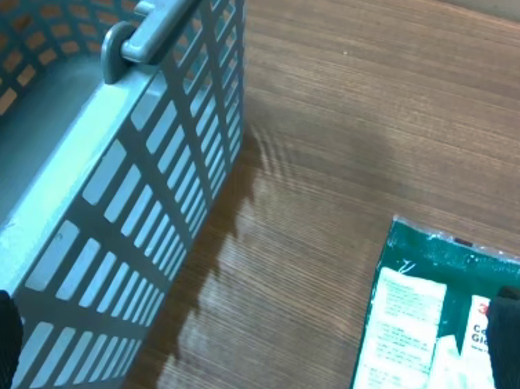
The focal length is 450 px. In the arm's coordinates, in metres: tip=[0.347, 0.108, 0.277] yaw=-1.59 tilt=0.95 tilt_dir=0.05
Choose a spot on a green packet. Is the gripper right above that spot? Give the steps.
Green packet: pixel (442, 275)
Where the gripper would land: (288, 375)
Gap right in the picture: about 0.126 m
Gap up in the picture: about 0.072 m
Picture right, in the arm's axes = (cos(yaw), sin(yaw)) = (cos(-1.59), sin(-1.59)) = (-0.019, -1.000)
Picture up, in the arm's axes = (-sin(yaw), cos(yaw)) = (1.000, -0.019)
Move = gap right * picture right + gap up * picture up = 0.126 * (-0.019, -1.000) + 0.072 * (1.000, -0.019) = (0.070, -0.127) m
Target = tip + move = (0.347, 0.108) + (0.070, -0.127) = (0.417, -0.019) m
Distance to move = sqrt(0.070^2 + (-0.127)^2) = 0.145 m
Lined up (within 0.02 m)? 0.145 >= 0.02, so no
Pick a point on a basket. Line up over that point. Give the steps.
Basket: pixel (28, 39)
Where the gripper would land: (288, 375)
Gap right in the picture: about -0.244 m
Gap up in the picture: about 0.292 m
Picture right, in the arm's axes = (cos(yaw), sin(yaw)) = (cos(-1.59), sin(-1.59)) = (-0.019, -1.000)
Picture up, in the arm's axes = (-sin(yaw), cos(yaw)) = (1.000, -0.019)
Move = gap right * picture right + gap up * picture up = -0.244 * (-0.019, -1.000) + 0.292 * (1.000, -0.019) = (0.297, 0.238) m
Target = tip + move = (0.347, 0.108) + (0.297, 0.238) = (0.644, 0.346) m
Distance to move = sqrt(0.297^2 + 0.238^2) = 0.381 m
Lined up before the move (within 0.02 m)? 0.381 >= 0.02, so no
